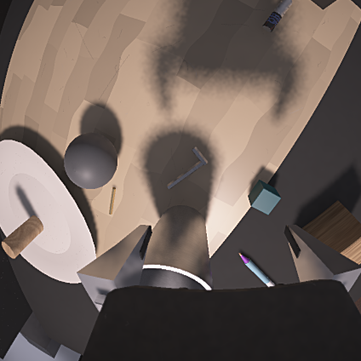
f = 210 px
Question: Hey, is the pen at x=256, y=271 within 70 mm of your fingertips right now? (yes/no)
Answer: No.

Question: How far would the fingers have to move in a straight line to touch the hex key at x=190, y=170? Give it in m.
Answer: About 0.090 m.

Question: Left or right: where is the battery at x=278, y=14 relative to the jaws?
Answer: Right.

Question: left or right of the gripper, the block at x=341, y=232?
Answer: Right.

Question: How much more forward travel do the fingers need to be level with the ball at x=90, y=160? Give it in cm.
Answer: About 4.4 cm.

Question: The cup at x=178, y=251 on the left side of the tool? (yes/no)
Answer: Yes.

